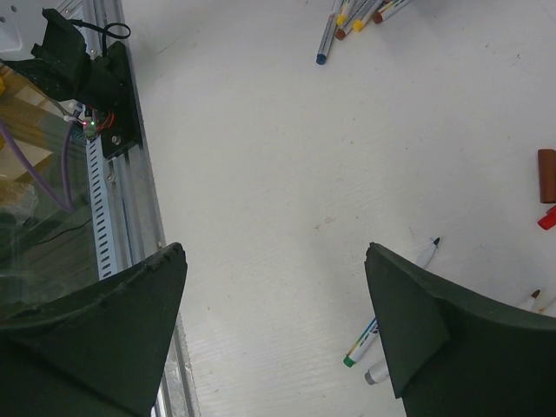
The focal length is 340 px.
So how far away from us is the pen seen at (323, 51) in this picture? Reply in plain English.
I'd say 36.5cm.
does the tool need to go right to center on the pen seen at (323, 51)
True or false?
True
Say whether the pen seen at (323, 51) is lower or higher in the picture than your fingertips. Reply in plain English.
The pen seen at (323, 51) is higher in the picture.
